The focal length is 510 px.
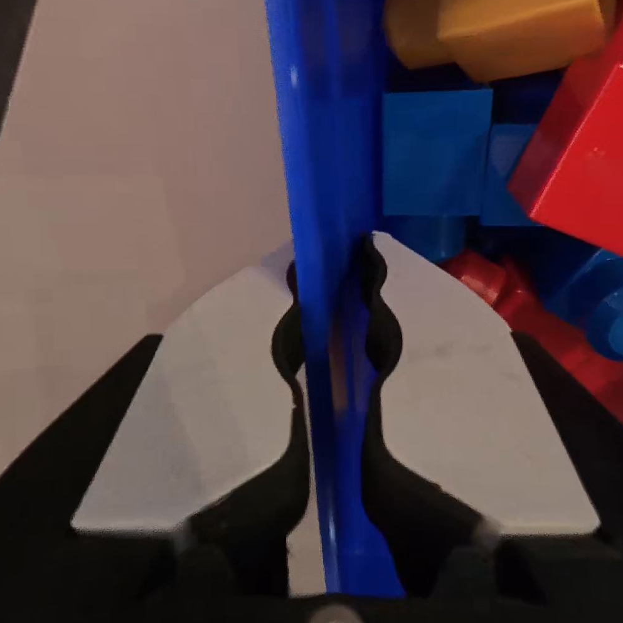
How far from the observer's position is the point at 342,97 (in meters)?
0.111

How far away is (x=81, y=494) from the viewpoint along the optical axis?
0.227 ft

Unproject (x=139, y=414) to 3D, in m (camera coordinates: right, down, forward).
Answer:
(-0.026, 0.015, 0.080)

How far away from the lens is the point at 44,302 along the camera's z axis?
0.250 m

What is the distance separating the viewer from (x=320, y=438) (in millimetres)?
122

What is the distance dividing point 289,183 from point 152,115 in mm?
124

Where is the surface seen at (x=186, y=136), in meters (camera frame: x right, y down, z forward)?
(-0.048, -0.068, 0.193)

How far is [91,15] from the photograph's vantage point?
0.176 metres

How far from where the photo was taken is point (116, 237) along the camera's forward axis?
0.733 feet

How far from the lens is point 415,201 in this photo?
15.5 cm

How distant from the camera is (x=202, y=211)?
8.23 inches

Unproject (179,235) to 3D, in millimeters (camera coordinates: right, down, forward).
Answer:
(-56, -33, 217)

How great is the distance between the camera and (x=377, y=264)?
4.49 inches
